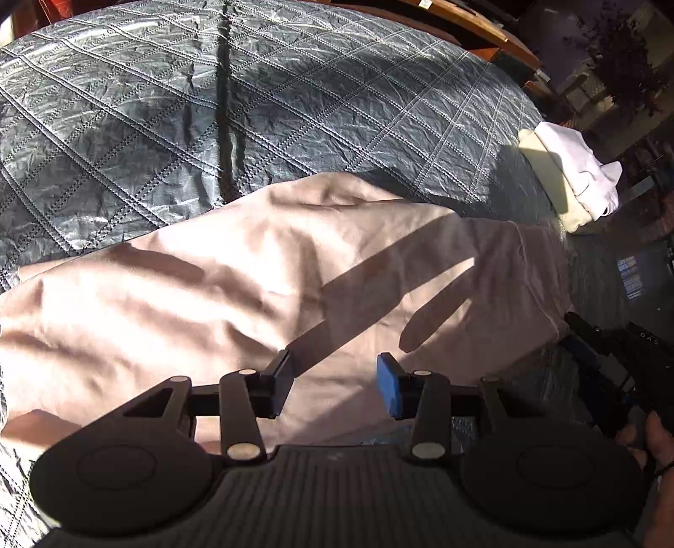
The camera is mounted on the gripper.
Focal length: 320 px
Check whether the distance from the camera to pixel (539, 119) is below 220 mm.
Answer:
no
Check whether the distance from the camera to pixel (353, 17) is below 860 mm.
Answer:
yes
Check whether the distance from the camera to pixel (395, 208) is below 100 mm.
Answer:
no
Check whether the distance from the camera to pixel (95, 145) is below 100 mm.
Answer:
no
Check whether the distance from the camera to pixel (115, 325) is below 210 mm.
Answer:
yes
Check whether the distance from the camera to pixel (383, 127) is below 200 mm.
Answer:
no
